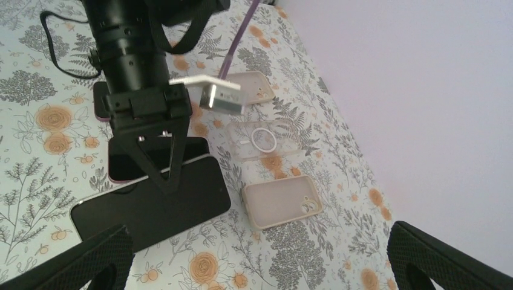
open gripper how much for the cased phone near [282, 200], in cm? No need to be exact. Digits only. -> 8
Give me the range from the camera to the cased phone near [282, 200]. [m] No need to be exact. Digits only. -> 0.46
